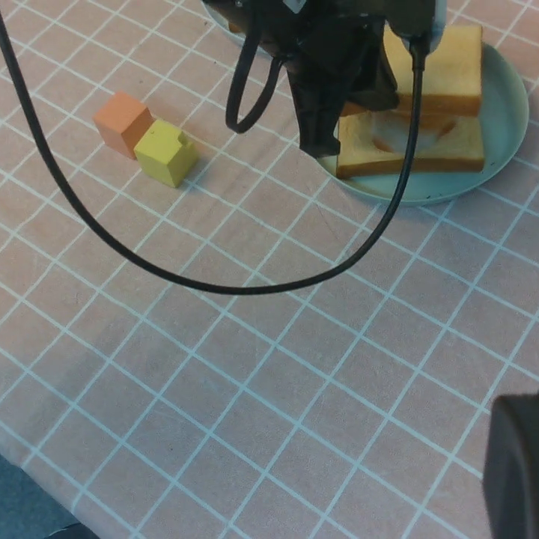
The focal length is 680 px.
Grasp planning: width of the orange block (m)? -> 0.042
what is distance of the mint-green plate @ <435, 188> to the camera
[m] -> 0.553
